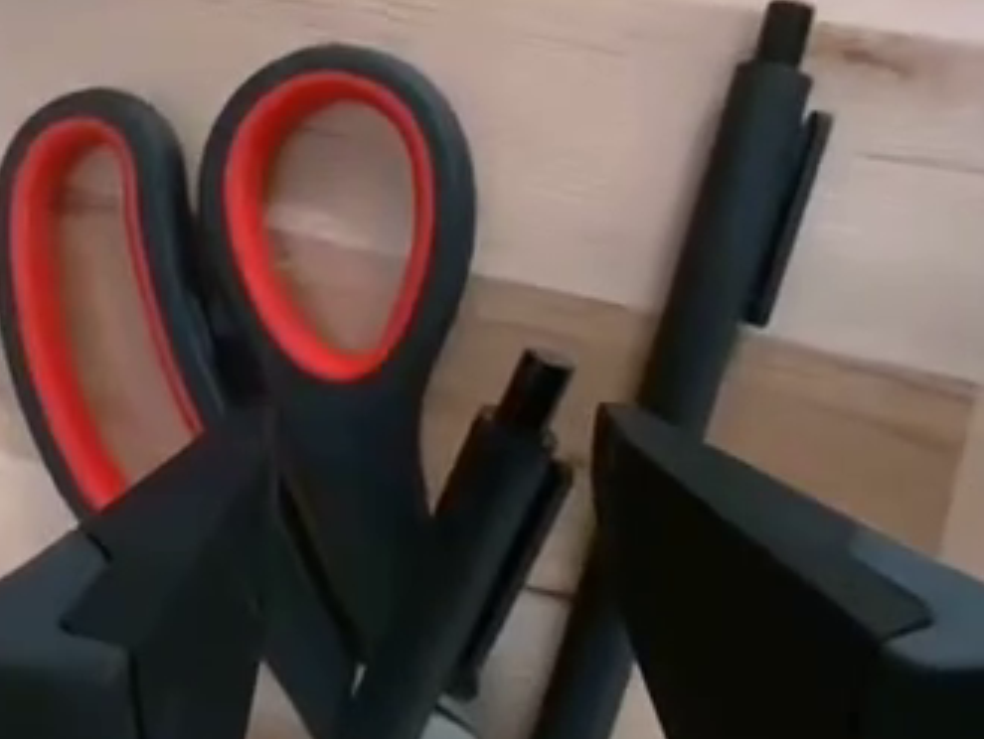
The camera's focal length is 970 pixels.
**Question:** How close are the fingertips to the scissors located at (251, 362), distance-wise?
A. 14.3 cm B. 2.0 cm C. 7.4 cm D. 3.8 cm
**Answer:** D

